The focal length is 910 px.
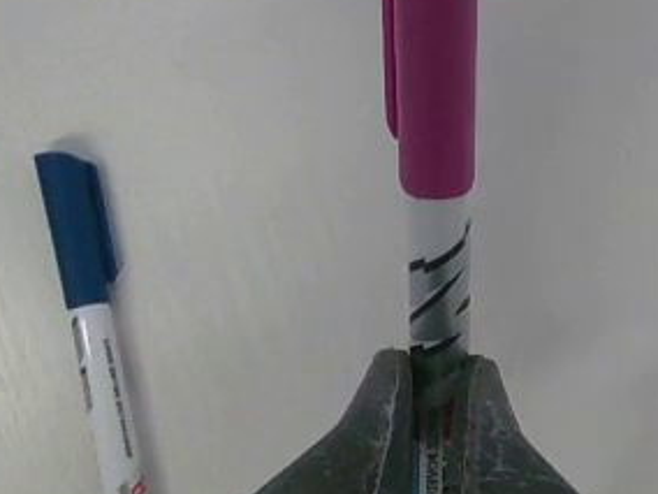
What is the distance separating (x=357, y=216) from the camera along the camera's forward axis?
0.818 ft

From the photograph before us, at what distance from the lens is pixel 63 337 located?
0.827ft

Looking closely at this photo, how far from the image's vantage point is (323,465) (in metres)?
0.098

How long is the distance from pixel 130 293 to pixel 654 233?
0.466ft

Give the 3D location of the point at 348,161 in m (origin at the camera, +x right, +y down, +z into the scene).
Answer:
(0.006, -0.023, 0.252)

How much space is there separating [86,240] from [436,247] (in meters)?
0.140

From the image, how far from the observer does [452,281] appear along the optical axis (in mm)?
133

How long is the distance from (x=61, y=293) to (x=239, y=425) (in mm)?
59

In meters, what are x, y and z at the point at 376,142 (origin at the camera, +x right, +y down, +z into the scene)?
(0.013, -0.029, 0.252)

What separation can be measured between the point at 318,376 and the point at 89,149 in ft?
0.287

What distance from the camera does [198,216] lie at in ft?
0.832

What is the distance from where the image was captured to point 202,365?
0.247 m

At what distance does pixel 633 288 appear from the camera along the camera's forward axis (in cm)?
23.8

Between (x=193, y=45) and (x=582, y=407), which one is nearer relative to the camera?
(x=582, y=407)

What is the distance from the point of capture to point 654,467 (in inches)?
9.08

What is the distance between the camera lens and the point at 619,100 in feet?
0.809

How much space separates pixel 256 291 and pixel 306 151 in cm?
4.0

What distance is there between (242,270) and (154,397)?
0.131 ft

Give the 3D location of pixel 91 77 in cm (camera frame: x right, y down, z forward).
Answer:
(-6.4, -4.6, 26.3)
